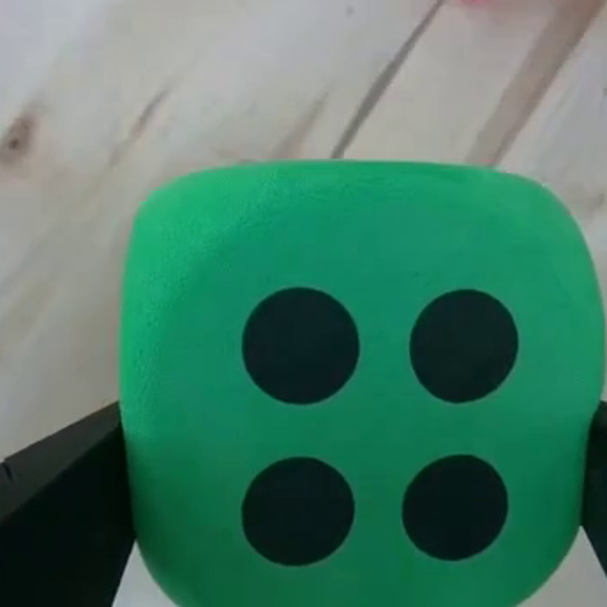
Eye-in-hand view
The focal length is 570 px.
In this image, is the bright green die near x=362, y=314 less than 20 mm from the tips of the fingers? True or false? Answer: False.
